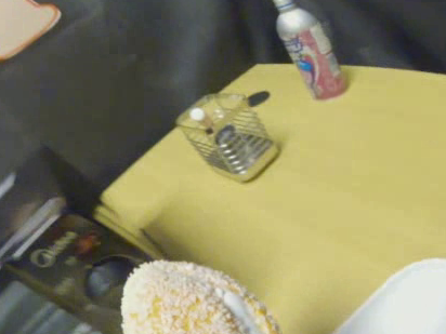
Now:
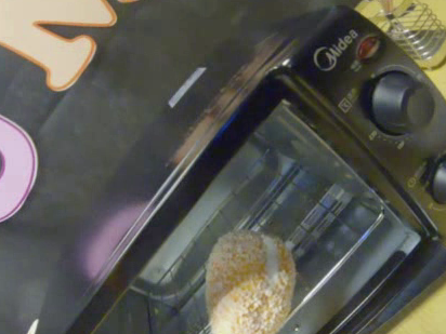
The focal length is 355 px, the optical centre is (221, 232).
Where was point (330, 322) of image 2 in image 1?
out of view
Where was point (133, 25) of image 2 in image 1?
out of view
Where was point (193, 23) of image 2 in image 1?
[48, 89]
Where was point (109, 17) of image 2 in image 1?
out of view
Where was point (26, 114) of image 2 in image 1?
out of view
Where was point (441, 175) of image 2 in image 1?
hidden
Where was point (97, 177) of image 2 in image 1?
out of view
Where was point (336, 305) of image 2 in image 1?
out of view
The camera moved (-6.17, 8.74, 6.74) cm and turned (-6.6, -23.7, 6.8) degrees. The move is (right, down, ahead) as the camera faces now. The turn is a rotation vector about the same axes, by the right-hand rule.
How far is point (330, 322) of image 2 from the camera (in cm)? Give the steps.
Match in image 1: out of view, so can't triangulate
Estimated depth ≈ 23.3 cm
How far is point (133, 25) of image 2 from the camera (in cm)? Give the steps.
Match in image 1: out of view, so can't triangulate
Estimated depth ≈ 49.9 cm
